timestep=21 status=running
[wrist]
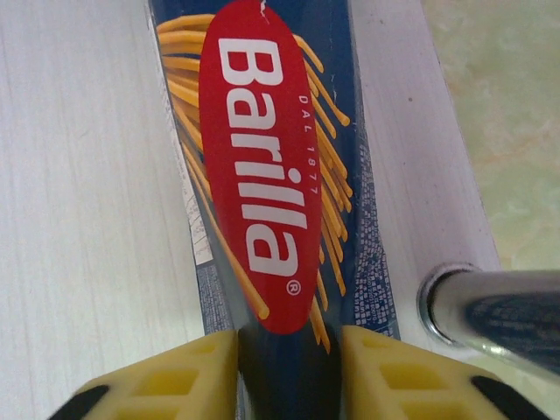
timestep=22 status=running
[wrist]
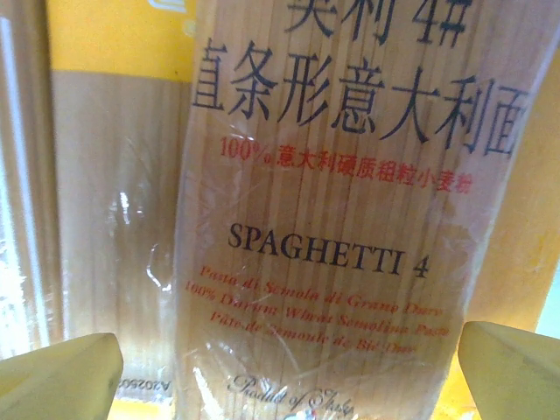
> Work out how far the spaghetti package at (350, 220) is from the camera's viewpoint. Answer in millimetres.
75 mm
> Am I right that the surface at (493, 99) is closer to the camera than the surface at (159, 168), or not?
yes
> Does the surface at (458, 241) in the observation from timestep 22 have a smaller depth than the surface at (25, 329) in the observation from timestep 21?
yes
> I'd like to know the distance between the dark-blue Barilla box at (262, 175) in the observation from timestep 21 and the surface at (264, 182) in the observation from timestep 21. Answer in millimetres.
2 mm
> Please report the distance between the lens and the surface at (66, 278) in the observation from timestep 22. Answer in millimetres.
104 mm
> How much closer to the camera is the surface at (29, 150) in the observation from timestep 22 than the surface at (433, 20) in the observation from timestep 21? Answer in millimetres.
116 mm
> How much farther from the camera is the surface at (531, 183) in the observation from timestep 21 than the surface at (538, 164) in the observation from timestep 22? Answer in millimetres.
115 mm
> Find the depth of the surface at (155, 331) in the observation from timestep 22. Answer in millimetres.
108 mm
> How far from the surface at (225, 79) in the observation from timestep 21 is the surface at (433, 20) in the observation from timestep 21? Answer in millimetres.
188 mm
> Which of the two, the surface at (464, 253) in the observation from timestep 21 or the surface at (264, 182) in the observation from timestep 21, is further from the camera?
the surface at (464, 253) in the observation from timestep 21
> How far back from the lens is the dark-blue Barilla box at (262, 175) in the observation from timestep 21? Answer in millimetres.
84 mm
